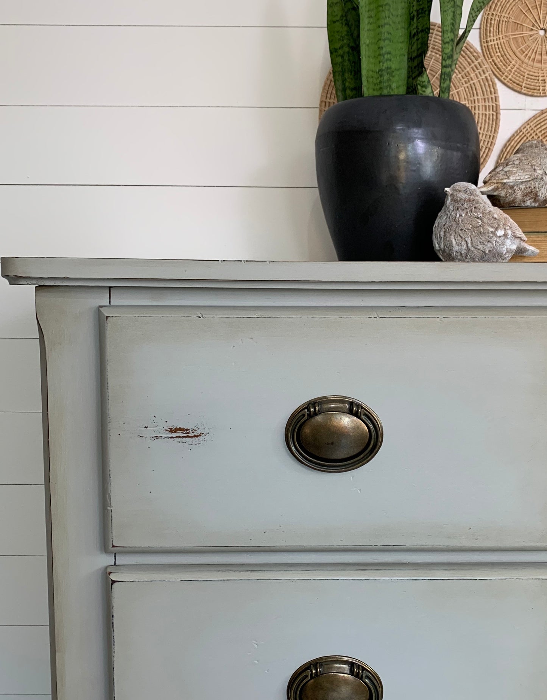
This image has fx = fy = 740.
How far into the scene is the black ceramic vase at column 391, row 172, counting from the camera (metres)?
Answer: 0.718
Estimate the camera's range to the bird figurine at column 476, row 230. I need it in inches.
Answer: 24.9
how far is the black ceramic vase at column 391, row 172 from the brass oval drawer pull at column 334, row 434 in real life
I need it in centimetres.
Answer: 28.4
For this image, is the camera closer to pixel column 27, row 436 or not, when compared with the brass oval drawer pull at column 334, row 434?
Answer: No
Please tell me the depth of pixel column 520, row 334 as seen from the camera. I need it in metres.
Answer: 0.588
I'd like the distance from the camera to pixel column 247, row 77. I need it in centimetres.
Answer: 95.9
